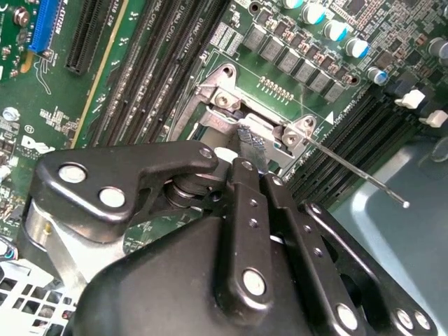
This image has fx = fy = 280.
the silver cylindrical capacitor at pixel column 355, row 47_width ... 1 cm
